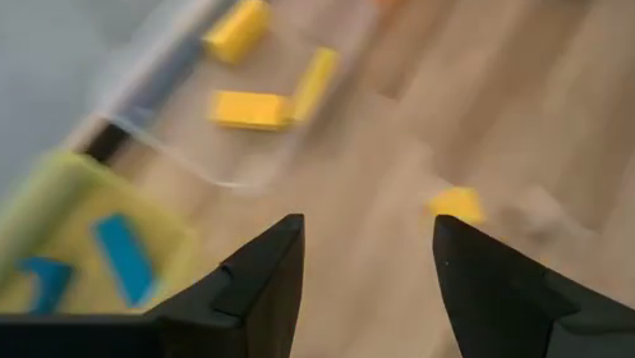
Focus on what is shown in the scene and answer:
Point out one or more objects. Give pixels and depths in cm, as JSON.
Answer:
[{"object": "yellow bin", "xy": [55, 237], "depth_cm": 34.9}]

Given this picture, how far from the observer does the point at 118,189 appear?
0.361 meters

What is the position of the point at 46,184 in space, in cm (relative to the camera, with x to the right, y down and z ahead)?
(-20.0, 0.4, 31.6)

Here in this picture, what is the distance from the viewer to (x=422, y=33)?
0.408 meters

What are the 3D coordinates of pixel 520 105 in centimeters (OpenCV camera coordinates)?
(19.7, -7.1, 38.7)

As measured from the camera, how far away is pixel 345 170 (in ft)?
1.207

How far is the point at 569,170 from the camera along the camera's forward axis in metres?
0.369

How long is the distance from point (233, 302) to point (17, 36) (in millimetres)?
1705

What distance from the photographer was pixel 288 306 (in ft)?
0.273

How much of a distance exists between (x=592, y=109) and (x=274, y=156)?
0.311 metres

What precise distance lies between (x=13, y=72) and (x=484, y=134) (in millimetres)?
1510

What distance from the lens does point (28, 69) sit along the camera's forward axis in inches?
52.98

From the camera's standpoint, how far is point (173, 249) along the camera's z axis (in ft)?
1.145

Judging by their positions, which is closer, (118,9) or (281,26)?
(281,26)

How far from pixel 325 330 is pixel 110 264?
17.4cm

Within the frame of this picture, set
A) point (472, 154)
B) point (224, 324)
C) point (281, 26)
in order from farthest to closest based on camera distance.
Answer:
point (281, 26) > point (472, 154) > point (224, 324)

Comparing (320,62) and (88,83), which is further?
(88,83)

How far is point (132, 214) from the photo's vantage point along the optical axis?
356mm
